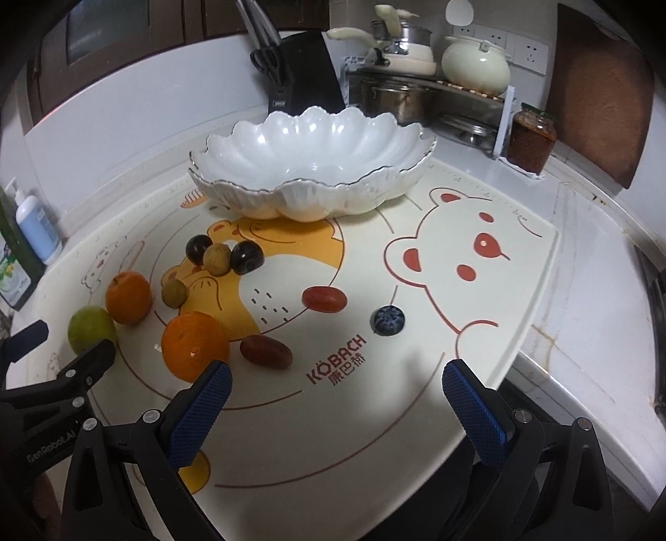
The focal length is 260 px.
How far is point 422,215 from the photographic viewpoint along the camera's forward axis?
0.848 ft

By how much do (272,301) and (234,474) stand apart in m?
0.12

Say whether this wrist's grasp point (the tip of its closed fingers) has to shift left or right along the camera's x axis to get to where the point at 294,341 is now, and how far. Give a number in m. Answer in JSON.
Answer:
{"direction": "left", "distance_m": 0.029}

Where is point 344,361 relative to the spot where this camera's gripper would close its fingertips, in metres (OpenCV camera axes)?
(0.004, 0.011, 0.029)

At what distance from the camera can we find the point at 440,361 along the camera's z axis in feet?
0.51

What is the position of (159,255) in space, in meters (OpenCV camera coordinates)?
(-0.190, -0.033, 0.227)

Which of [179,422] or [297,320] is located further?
[297,320]

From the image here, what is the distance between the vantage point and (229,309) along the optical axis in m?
0.18

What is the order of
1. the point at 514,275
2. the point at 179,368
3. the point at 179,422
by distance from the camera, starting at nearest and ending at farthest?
the point at 179,422
the point at 179,368
the point at 514,275

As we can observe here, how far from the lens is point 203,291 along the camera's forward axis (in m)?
0.20

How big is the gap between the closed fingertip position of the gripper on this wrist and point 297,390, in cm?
4.0

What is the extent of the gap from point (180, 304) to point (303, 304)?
0.10 m

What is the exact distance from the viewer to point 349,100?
0.53 m

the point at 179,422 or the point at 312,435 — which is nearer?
the point at 179,422

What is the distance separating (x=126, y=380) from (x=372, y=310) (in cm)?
20.2

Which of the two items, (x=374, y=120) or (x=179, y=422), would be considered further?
(x=374, y=120)

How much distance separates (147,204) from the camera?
0.30m

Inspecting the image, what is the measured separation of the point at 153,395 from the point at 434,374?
194 mm

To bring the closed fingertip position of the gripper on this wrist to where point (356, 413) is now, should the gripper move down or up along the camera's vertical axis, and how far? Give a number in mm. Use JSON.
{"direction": "down", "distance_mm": 37}

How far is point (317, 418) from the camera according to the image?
13.4 cm

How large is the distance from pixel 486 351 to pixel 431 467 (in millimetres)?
90

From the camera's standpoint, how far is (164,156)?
368 millimetres

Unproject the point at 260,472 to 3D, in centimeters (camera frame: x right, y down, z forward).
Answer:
(-4.2, 10.4, 11.2)

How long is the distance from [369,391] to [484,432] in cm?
8.6

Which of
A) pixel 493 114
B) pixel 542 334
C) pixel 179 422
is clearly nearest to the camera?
pixel 179 422

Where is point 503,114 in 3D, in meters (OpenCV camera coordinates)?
(0.310, -0.319, 0.320)

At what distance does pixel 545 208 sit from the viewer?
301 mm
